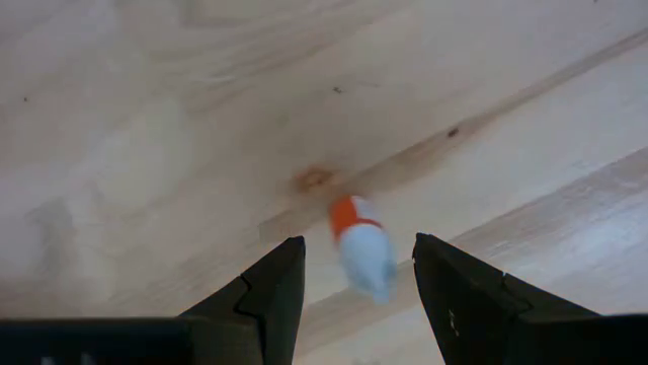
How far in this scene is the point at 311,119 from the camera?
4.53 inches

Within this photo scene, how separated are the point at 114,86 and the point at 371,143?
8.8 centimetres

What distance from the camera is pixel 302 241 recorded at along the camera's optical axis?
3.98 inches

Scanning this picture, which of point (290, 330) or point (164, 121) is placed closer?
point (290, 330)

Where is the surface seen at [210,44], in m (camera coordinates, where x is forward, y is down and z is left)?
(0.104, -0.045, 0.037)

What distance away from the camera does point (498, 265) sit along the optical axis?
0.146 metres

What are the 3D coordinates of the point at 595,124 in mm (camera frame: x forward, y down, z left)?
(124, -24, -103)

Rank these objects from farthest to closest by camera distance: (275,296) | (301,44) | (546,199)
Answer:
(546,199), (301,44), (275,296)

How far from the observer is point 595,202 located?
137 millimetres

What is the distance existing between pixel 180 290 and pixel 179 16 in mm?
105

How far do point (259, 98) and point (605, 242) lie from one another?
16.2 centimetres

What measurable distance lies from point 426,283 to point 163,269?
0.340ft

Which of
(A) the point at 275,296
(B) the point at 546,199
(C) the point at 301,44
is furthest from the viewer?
(B) the point at 546,199

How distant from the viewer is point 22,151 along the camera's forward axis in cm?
11.1

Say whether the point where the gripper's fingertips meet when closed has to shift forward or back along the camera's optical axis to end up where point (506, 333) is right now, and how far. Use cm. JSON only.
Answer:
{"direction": "back", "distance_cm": 5.0}

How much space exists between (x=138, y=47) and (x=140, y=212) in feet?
0.192

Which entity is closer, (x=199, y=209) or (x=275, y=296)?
(x=275, y=296)

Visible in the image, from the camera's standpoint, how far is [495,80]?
0.115 meters

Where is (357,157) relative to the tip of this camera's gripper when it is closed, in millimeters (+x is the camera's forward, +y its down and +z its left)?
(12, -29, -1)

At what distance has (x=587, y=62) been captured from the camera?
115mm

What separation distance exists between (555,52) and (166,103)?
135 millimetres

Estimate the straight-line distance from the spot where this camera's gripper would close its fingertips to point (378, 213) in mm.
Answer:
26

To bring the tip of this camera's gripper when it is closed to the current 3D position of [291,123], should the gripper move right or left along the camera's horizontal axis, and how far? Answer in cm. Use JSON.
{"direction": "left", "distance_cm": 2.3}

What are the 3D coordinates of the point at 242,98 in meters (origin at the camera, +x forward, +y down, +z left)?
(0.111, -0.029, 0.029)

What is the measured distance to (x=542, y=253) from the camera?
0.146m

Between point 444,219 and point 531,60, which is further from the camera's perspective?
point 444,219

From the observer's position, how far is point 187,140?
0.376 ft
